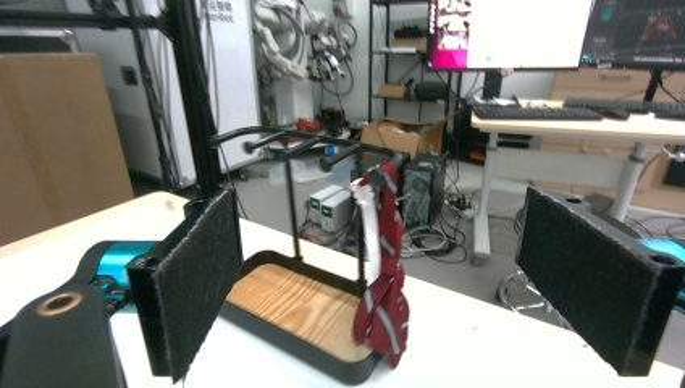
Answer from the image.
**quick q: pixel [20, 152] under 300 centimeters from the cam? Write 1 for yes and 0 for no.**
1

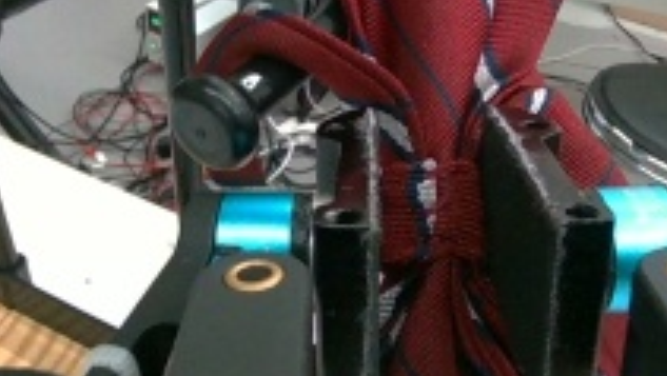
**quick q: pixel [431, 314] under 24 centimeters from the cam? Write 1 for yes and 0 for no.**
1

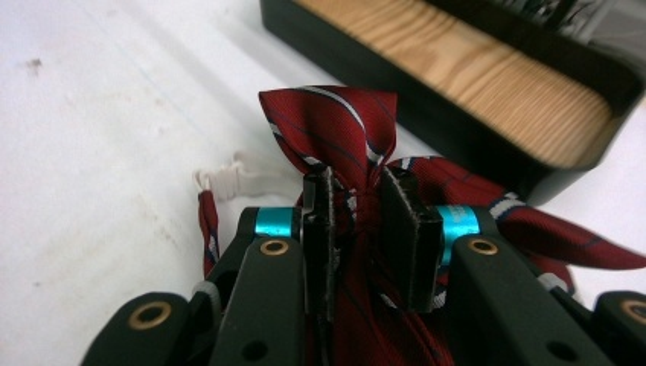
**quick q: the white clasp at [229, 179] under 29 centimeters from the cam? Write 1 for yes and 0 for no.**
1

